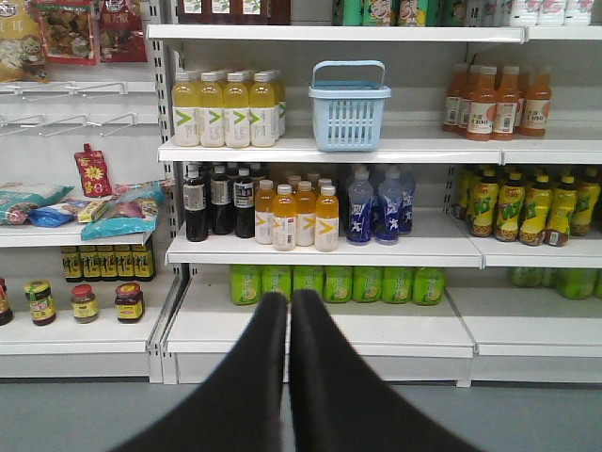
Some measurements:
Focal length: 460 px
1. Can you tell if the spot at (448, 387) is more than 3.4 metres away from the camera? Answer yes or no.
no
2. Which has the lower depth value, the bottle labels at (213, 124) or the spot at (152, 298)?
Pretty sure it's the bottle labels at (213, 124).
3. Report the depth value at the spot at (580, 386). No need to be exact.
1.4 metres from the camera.
